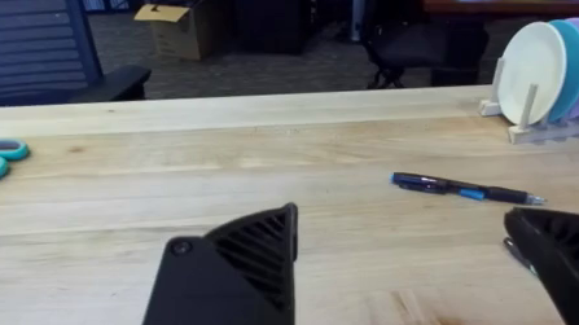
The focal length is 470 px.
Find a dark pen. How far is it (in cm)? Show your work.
Pixel: (411, 181)
Edges: (391, 179), (545, 201)
Span in pixels = sqrt((545 - 391)^2 + (201 - 179)^2) = 156 px
Real span: about 13.8 cm
Depth = focal length * real span / span in pixels = 470 * 13.8 / 156 = 41.6 cm
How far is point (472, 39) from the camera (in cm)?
147.3
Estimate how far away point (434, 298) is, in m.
0.351
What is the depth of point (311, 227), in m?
0.411
